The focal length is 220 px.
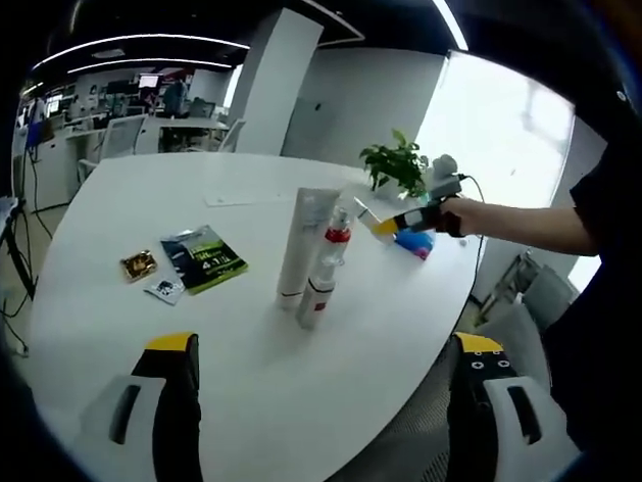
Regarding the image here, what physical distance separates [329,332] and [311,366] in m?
0.066

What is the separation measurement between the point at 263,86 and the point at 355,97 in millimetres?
1338

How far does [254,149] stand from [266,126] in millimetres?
379

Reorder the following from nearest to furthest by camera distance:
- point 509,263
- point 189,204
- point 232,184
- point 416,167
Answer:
1. point 189,204
2. point 232,184
3. point 416,167
4. point 509,263

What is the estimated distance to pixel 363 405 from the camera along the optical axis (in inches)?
8.17

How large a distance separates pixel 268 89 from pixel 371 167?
2.233m

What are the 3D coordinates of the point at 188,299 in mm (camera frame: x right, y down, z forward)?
(-192, 85, 261)

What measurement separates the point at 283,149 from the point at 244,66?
6.121 feet

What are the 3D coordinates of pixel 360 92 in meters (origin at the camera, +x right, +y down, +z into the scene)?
(0.571, -2.175, 2.580)

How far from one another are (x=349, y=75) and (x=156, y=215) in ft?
11.403

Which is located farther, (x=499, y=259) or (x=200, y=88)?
(x=200, y=88)

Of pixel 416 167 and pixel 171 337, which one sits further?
pixel 416 167

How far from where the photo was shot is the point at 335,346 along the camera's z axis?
0.280 meters

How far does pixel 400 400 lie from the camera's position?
0.219m

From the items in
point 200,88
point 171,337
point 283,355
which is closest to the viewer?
point 171,337

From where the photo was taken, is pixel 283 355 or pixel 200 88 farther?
pixel 200 88

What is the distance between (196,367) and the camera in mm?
83

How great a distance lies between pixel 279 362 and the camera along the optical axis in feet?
0.772

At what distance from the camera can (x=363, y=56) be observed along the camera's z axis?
93.45 inches

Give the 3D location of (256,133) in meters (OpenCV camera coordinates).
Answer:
(-0.897, -1.487, 2.632)

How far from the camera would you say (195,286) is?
28.4 cm

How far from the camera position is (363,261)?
0.496m

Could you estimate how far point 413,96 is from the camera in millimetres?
2094
